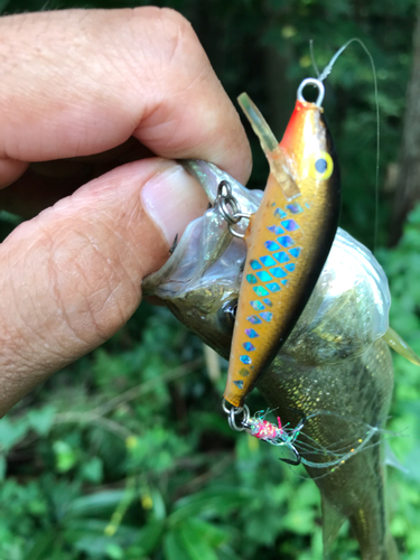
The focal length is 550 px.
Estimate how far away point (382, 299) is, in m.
0.111
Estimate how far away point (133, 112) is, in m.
0.125
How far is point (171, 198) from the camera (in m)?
0.121
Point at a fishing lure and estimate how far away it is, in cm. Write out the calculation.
Position in the image: (282, 238)
Edges: (240, 406), (316, 81)
Apparent size = sqrt((316 - 240)^2 + (406 - 81)^2) = 334 px
Actual size ≈ 5.6 cm
Distance from the camera = focal length * actual size / apparent size = 550 * 5.6 / 334 = 9.2 cm
